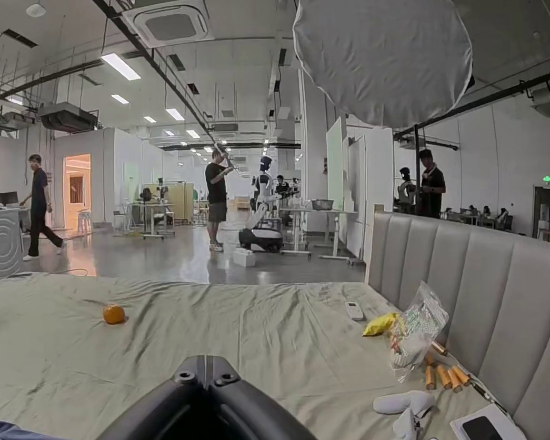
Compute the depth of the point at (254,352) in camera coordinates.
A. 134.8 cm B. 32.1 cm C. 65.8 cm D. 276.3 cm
C. 65.8 cm

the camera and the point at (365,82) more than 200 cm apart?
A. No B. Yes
A. No

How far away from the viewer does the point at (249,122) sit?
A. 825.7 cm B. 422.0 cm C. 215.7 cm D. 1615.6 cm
A. 825.7 cm

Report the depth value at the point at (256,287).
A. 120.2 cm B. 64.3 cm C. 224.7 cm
A. 120.2 cm

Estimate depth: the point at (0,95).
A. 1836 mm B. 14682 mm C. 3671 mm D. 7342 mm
C. 3671 mm

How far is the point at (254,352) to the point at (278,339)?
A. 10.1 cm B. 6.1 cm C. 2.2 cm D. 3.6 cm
A. 10.1 cm

